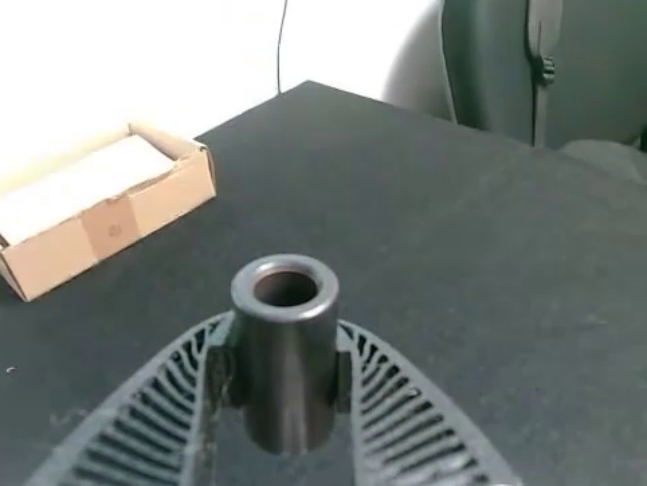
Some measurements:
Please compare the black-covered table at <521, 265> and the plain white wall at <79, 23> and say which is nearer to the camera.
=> black-covered table
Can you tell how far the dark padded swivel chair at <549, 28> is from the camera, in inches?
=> 29.7
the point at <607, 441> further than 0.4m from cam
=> No
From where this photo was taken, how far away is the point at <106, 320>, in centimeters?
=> 43.2
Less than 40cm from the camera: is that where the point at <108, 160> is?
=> No
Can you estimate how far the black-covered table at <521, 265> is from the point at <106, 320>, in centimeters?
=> 30.0
